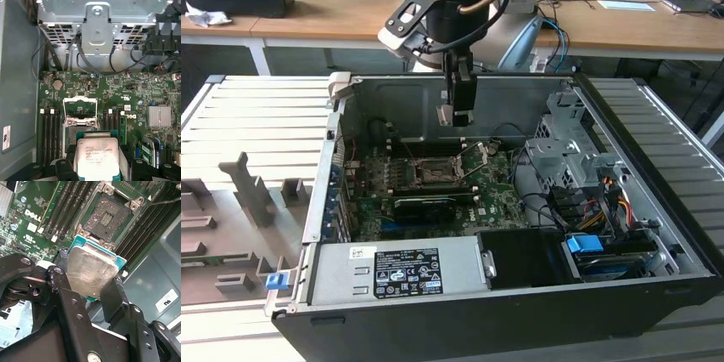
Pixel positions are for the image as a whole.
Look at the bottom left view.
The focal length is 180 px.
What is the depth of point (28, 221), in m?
0.28
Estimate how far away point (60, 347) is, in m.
0.07
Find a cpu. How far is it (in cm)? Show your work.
Position in the image: (92, 268)
Edge pixels: (68, 258), (109, 280)
Size in the image = √((109 − 68)² + (280 − 258)²) = 47 px
Real size ≈ 3.9 cm
Distance = focal length × real size / size in the image = 180 × 3.9 / 47 = 14.9 cm
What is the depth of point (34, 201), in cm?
26.0
